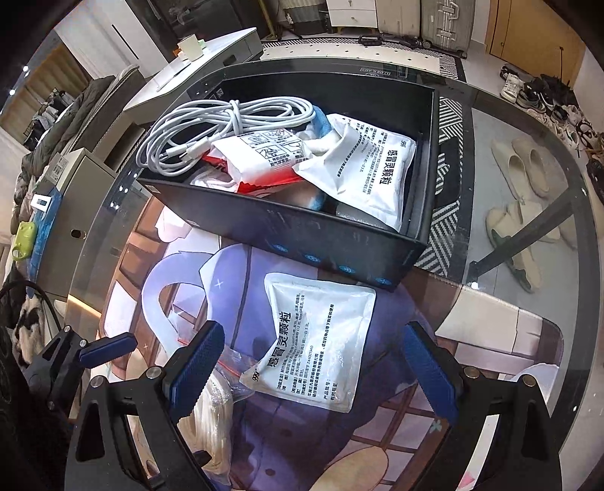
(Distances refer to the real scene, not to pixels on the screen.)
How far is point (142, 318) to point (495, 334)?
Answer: 289 mm
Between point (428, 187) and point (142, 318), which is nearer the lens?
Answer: Point (428, 187)
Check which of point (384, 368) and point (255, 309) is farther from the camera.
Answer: Point (255, 309)
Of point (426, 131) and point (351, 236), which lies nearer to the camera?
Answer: Point (351, 236)
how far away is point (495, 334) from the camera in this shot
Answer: 116 mm
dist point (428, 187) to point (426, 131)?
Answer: 68 mm
